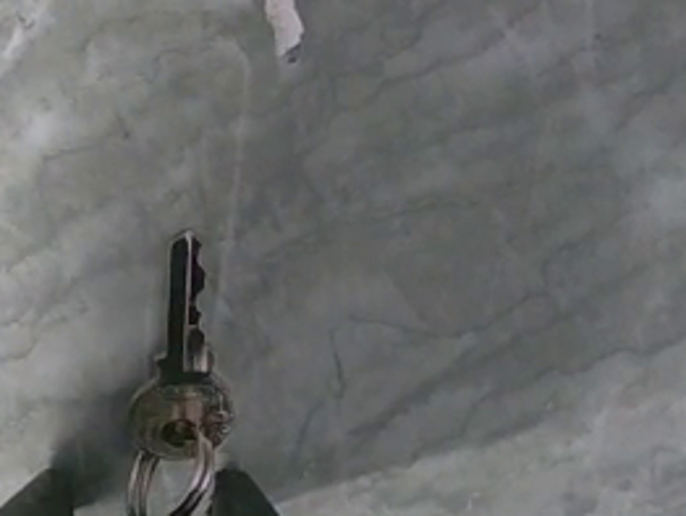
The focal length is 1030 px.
Of the point at (x=263, y=142) and the point at (x=433, y=478), nearest the camera position is the point at (x=263, y=142).
Of the point at (x=69, y=438) and the point at (x=197, y=116), nearest the camera position is the point at (x=197, y=116).
The image puts the point at (x=35, y=347) at a depth of 0.13 m.
The image puts the point at (x=189, y=137) at a depth of 0.12 m.
The distance between the camera and the point at (x=517, y=45) comes out to 0.12 m.
The point at (x=35, y=347) and the point at (x=197, y=116) sit about 0.04 m from each other.
